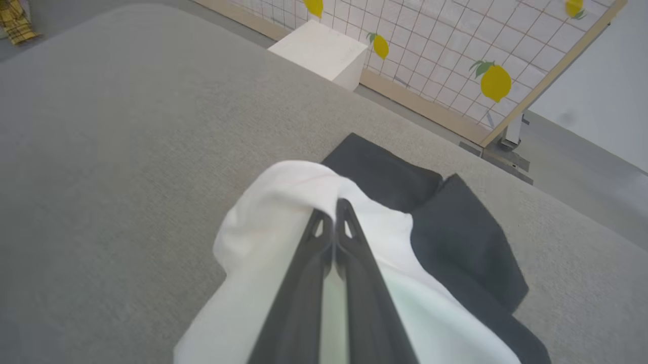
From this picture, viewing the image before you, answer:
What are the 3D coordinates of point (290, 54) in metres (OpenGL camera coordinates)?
(-0.091, 0.353, -0.687)

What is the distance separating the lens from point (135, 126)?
0.868ft

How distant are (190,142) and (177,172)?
0.037 metres

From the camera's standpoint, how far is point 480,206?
0.828 ft

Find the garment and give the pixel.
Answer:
(263, 222)

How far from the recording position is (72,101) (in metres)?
0.279

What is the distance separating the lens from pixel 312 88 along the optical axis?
32.6 cm

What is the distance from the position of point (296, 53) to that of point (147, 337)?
2.309ft

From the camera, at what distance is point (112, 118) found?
0.268 m

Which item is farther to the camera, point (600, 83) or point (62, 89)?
point (600, 83)

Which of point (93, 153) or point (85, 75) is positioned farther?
point (85, 75)

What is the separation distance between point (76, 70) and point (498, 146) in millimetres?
978

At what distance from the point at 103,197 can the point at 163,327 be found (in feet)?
0.435

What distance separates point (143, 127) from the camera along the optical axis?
0.265m

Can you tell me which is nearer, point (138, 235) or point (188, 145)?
point (138, 235)

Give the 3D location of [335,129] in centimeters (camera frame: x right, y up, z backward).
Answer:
(1.4, 6.0, -28.9)

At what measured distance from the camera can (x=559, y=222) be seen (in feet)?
0.870

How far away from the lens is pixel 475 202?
25.4 centimetres
